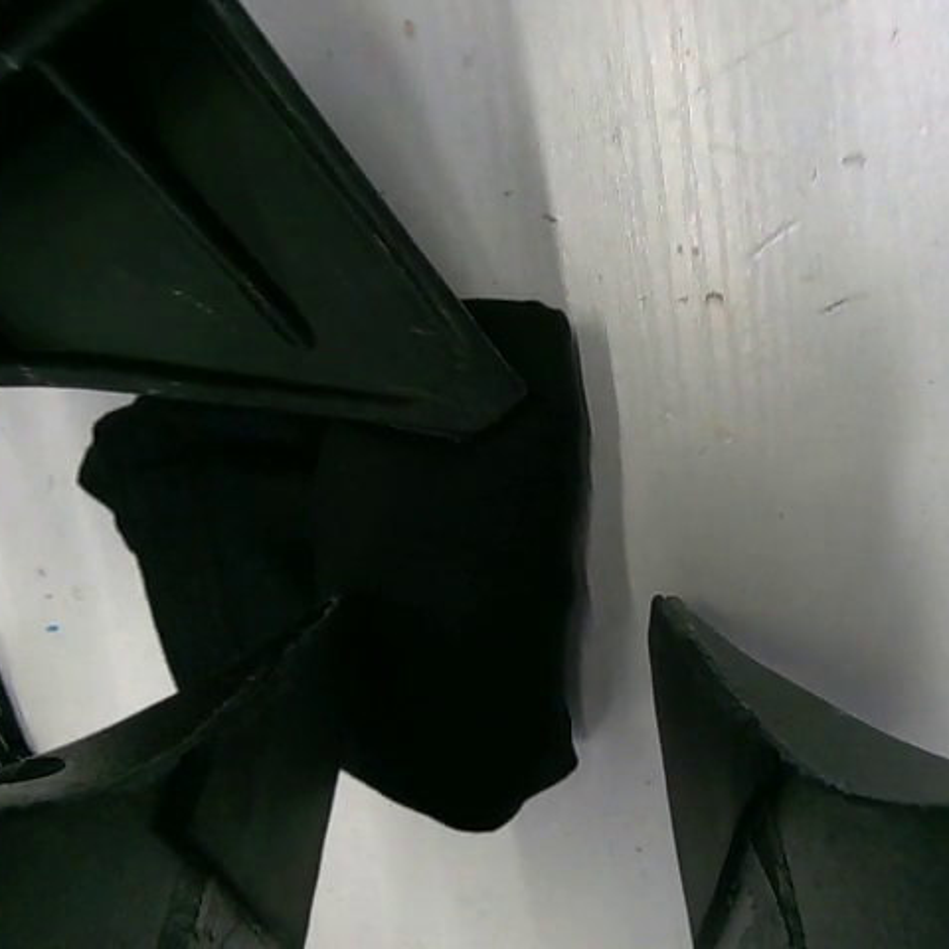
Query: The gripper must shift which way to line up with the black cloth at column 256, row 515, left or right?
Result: Confirmed: left.
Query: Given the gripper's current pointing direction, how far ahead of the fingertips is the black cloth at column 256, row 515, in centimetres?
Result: Roughly 3.0 cm.
